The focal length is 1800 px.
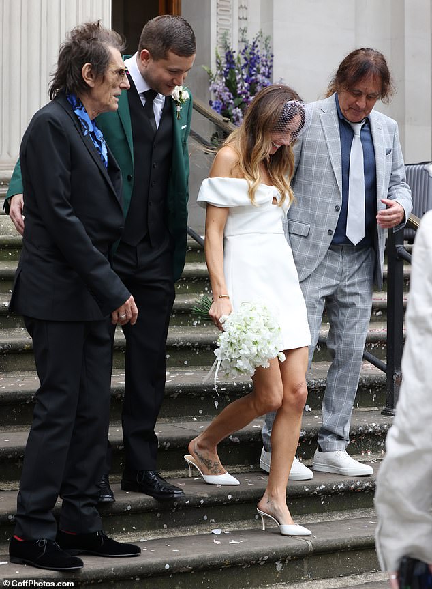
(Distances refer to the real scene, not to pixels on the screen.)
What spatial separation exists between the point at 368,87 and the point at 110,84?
2.13m

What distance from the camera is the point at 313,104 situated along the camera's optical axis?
846cm

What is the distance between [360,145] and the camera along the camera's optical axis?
27.4 feet

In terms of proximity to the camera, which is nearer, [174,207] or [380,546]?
[380,546]

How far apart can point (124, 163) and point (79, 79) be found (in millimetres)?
918

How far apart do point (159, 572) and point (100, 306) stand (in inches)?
41.2

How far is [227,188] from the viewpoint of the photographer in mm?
7402

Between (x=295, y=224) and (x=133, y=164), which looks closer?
(x=133, y=164)

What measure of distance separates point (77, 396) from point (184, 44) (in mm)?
1570

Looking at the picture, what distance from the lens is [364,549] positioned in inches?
298

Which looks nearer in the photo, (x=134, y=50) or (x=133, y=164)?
(x=133, y=164)

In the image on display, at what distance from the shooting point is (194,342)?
10148 millimetres

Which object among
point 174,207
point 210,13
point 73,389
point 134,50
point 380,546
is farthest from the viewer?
point 134,50

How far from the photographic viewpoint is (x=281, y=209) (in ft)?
25.2

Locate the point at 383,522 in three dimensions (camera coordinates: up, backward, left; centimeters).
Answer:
(-36, -281, -26)

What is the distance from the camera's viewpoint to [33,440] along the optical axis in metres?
6.08

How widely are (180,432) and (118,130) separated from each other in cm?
178

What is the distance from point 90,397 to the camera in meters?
6.33

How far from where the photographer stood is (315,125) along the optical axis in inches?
328

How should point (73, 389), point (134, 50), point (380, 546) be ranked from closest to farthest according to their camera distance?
point (380, 546), point (73, 389), point (134, 50)

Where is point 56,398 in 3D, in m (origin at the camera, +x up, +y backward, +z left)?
(-0.35, -6.07, 0.54)

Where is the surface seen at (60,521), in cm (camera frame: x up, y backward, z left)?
(-80, -636, 55)

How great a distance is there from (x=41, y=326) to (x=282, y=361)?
1.50m
